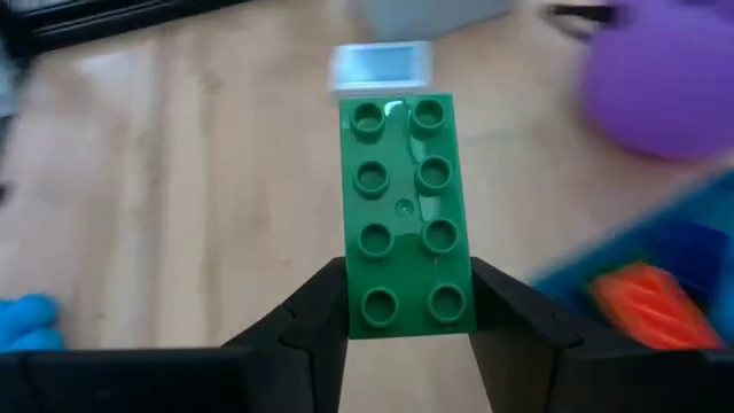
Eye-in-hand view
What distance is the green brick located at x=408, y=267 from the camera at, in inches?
3.7 inches

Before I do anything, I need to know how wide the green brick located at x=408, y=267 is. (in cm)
3.2 centimeters

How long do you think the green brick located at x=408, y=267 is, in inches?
2.5 inches

